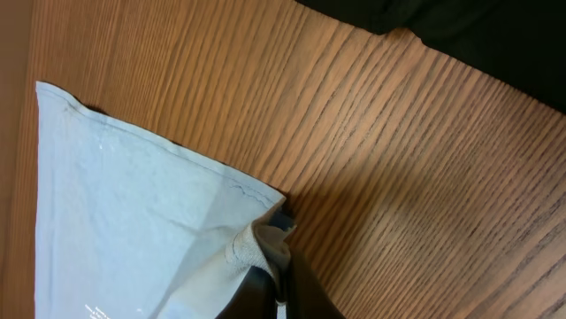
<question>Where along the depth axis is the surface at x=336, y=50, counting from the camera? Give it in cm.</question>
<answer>18.6cm.</answer>
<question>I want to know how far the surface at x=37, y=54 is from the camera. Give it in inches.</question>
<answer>14.4in.</answer>
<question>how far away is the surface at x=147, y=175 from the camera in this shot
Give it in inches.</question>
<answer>11.3in.</answer>
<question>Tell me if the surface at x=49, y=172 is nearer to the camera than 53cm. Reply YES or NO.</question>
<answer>YES.</answer>
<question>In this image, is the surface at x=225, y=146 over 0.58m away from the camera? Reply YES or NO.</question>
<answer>NO.</answer>
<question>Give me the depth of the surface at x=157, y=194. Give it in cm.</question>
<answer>28.3cm.</answer>
